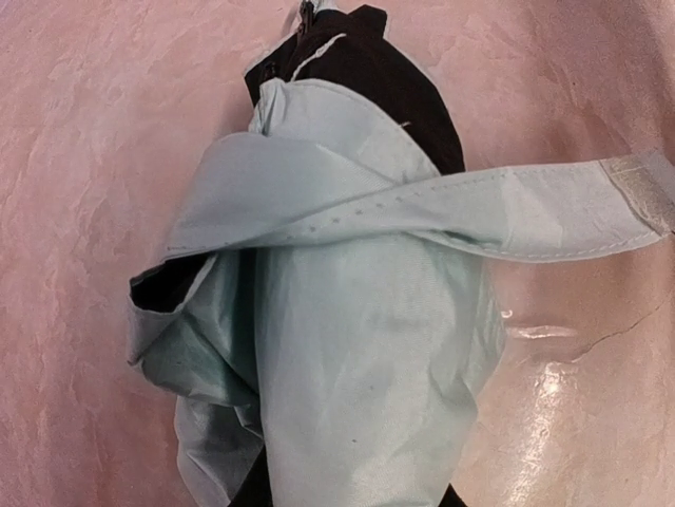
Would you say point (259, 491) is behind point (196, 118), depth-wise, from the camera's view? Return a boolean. False
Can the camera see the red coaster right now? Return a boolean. False
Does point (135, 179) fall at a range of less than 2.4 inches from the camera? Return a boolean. False
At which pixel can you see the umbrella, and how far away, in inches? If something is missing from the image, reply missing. (359, 350), 2.2 inches
